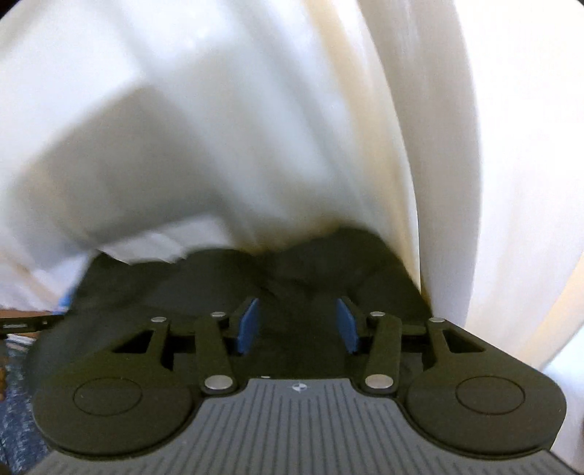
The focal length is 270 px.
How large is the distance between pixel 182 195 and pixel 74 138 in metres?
0.17

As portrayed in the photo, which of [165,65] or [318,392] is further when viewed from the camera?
[165,65]

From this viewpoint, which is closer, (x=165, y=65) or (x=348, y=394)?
(x=348, y=394)

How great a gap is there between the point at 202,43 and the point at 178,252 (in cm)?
28.4

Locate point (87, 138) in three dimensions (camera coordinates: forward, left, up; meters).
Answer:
(0.242, 0.258, 0.128)

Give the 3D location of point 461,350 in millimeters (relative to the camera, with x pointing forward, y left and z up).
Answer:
(71, -55, -35)

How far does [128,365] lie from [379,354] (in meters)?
0.07

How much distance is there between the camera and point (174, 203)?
31.8 cm

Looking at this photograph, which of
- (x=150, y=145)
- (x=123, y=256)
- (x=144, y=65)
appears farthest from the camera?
(x=123, y=256)

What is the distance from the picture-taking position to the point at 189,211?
326 mm

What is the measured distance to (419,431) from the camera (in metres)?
0.04

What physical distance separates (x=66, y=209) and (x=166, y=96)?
0.859 feet

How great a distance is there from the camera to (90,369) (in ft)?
0.16

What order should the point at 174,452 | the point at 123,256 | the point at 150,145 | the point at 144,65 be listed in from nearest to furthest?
the point at 174,452 → the point at 144,65 → the point at 150,145 → the point at 123,256

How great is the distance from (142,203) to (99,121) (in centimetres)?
12.7

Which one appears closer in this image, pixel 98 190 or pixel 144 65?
pixel 144 65

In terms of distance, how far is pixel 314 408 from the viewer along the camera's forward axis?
0.05m

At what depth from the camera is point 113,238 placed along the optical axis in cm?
35.2

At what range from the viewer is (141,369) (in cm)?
5.6

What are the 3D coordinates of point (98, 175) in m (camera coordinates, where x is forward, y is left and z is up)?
(0.280, 0.261, 0.088)

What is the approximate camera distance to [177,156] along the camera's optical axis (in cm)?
27.4

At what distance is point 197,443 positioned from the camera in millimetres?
37
